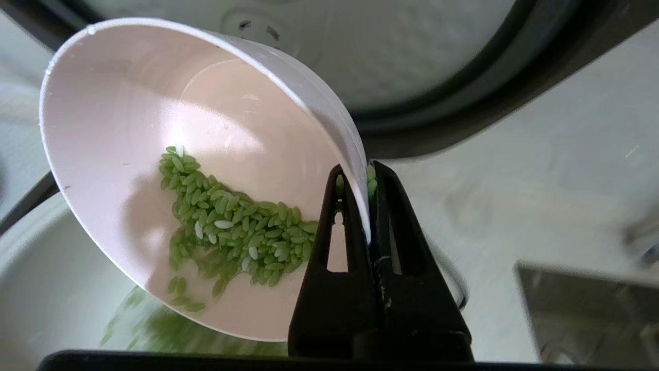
Operator: Between the surface at (455, 79) and the surface at (463, 196), which is nearer the lens?
Robot: The surface at (455, 79)
Operator: When you look at this picture and think about how far things are from the camera, which would you say is nearer, the surface at (502, 105) or the surface at (266, 264)?
Robot: The surface at (502, 105)
Operator: Quick one: depth of the bowl at (155, 129) in cm?
Robot: Roughly 17.9 cm
Operator: The surface at (641, 178) vs the surface at (115, 172): is the first one nearer the camera? Write 1 for yes and 0 for no.
Robot: 0
Operator: Guess how far the surface at (362, 102) is from the lens. (in cm)
Robot: Roughly 20.9 cm
